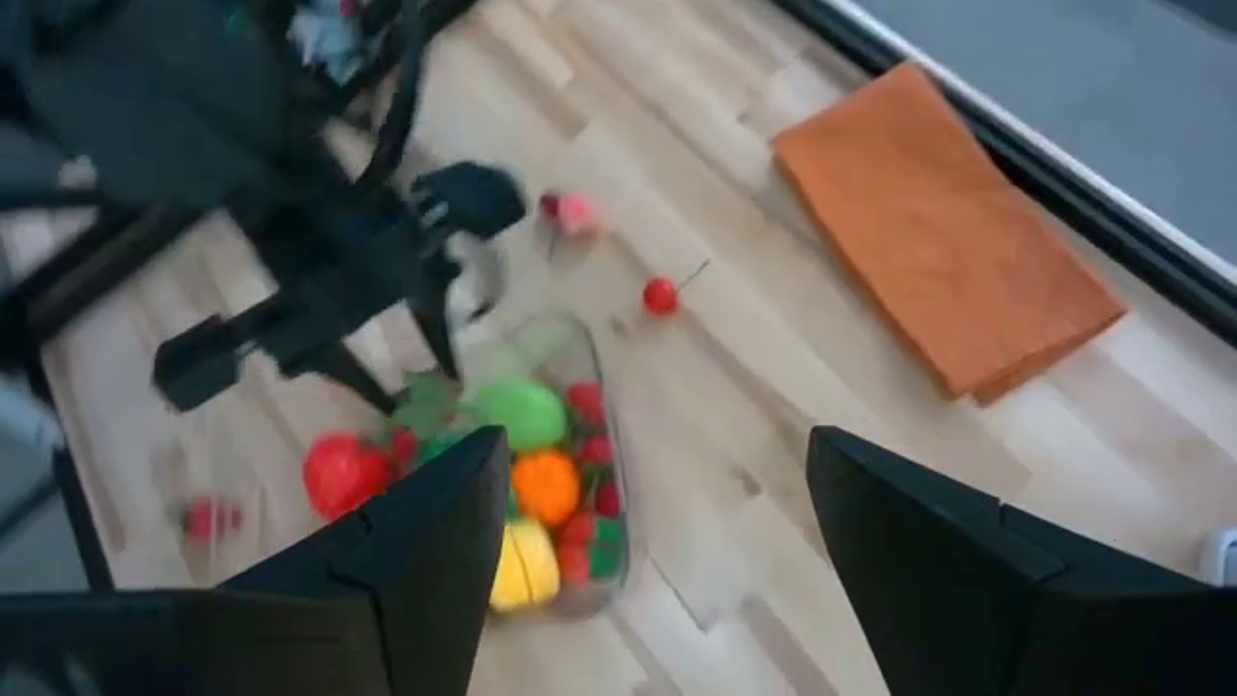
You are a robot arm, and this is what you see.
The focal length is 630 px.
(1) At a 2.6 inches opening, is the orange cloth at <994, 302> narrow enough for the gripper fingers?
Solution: No.
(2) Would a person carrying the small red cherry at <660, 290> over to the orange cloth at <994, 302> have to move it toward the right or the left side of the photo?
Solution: Right.
